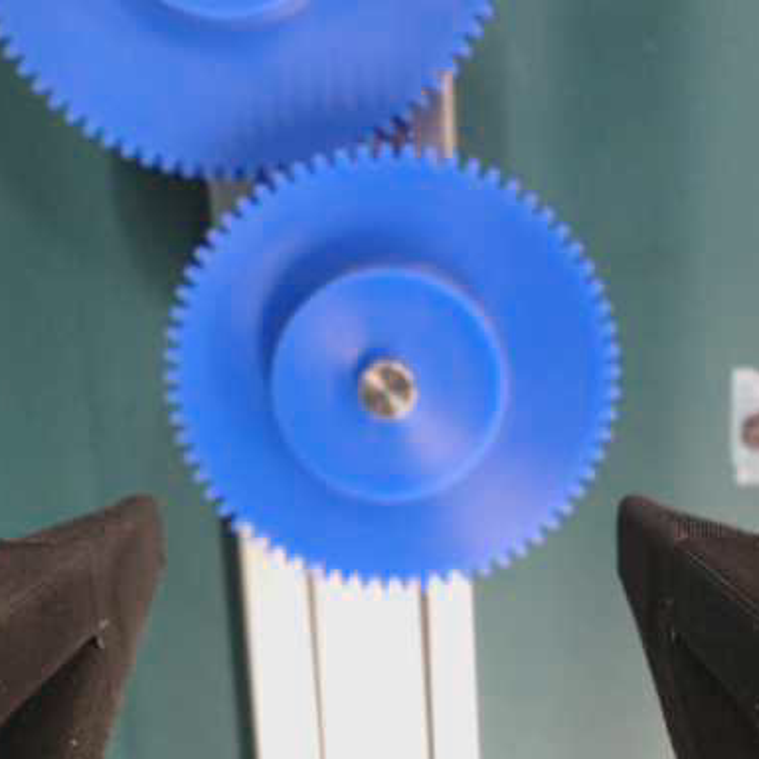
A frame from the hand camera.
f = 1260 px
How about the small gear, does it exceed 8 inches across? Format: JSON
=> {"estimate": false}
For this image, determine the depth of the small gear. Use inches. Format: JSON
=> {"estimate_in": 10.4}
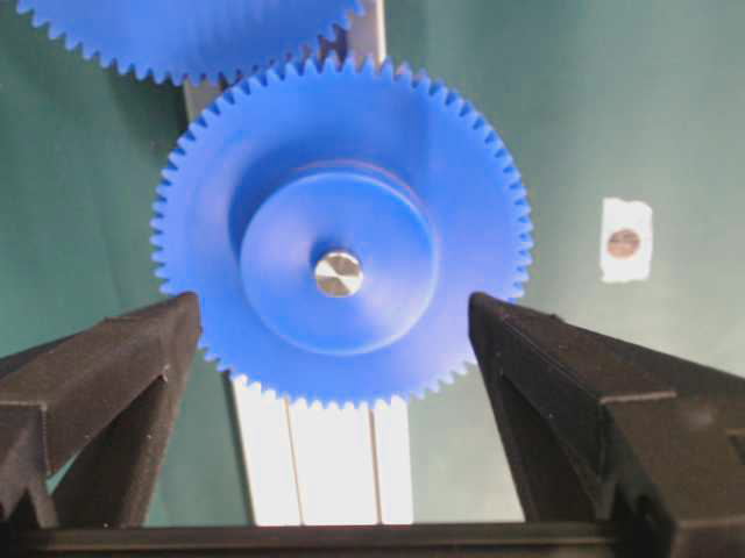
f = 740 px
For this image, determine the depth of the small gear. Use inches. Format: JSON
=> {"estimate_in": 7.3}
